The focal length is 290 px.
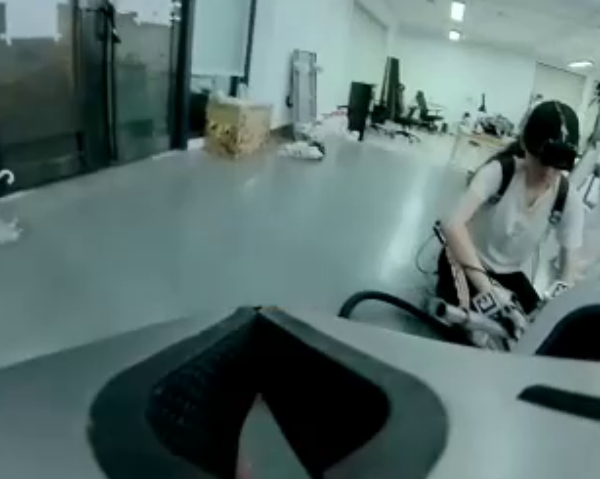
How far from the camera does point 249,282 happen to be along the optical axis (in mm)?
1350

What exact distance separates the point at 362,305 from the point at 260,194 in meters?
1.14

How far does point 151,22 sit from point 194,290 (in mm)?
2007

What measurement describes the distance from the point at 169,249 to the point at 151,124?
138.3 cm

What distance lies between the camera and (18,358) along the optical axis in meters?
0.73

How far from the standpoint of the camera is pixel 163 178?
201.3 cm

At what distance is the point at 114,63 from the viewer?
5.196ft

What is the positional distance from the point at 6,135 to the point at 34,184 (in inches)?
15.57

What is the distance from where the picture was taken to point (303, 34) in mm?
3042

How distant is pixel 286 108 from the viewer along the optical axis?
3.40m

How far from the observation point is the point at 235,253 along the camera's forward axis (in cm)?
149.7

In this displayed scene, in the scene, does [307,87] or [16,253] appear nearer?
[16,253]

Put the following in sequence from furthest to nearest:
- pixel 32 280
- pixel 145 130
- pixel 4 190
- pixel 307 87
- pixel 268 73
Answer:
pixel 307 87, pixel 268 73, pixel 145 130, pixel 4 190, pixel 32 280

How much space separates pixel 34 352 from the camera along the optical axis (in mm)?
776

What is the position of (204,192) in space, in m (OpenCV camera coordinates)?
(-0.664, -0.313, 1.963)

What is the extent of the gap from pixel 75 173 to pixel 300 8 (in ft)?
9.74

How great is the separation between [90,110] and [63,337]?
1602 millimetres

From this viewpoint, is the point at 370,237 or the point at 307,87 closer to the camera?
the point at 370,237

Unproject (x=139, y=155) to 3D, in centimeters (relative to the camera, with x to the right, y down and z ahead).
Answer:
(-135.1, -67.1, 218.4)

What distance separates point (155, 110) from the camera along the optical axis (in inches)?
82.90

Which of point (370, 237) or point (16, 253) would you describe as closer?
point (16, 253)

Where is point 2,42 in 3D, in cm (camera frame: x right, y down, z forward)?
(-165.2, -101.2, 89.2)

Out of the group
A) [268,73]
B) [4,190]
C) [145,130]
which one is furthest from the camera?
[268,73]
